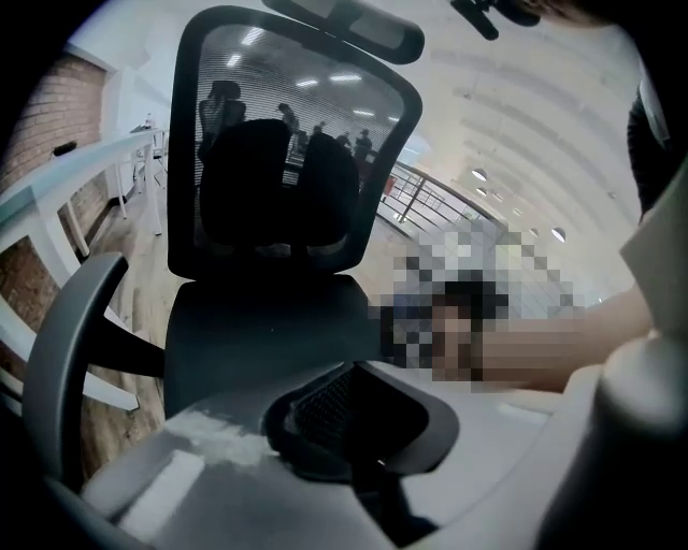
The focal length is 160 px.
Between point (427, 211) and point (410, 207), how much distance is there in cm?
29.2

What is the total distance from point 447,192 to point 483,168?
3.54 meters

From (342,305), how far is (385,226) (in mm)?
2418

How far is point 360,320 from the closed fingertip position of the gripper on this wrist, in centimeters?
30.2

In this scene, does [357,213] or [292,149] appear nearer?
[292,149]

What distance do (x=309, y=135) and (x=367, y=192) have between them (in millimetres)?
187

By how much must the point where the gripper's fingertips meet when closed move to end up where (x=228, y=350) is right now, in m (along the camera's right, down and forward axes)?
(-0.225, 0.071, 0.128)

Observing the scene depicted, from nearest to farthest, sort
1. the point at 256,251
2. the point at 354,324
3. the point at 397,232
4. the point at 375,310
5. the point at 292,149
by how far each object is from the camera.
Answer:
1. the point at 292,149
2. the point at 256,251
3. the point at 354,324
4. the point at 375,310
5. the point at 397,232

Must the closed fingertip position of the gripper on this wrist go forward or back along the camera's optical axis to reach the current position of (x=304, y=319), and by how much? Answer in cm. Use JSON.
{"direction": "forward", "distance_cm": 24.3}

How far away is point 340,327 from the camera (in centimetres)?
37.4

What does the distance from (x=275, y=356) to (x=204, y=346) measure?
133 mm

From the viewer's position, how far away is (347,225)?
0.40 meters

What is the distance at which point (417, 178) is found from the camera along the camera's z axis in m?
2.27

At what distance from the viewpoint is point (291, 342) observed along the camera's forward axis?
30.3 centimetres

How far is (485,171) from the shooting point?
343.0 centimetres

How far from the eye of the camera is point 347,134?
269 millimetres

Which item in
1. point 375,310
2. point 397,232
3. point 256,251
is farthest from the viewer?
point 397,232

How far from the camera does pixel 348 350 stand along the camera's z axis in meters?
0.34

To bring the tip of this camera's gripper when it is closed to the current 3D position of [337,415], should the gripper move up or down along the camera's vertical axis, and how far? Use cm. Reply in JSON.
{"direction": "down", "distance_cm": 3.0}

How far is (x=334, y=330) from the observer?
0.36m

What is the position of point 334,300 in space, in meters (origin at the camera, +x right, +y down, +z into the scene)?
(-0.041, 0.051, 0.429)

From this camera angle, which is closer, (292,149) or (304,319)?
(292,149)

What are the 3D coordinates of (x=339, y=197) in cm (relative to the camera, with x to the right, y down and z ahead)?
(-2.5, -19.0, 34.1)

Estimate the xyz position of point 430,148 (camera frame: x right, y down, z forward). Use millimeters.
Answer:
(2349, -3893, 3687)

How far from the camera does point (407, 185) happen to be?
2451mm

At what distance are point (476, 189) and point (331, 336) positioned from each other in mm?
5966

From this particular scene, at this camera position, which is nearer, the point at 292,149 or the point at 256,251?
the point at 292,149
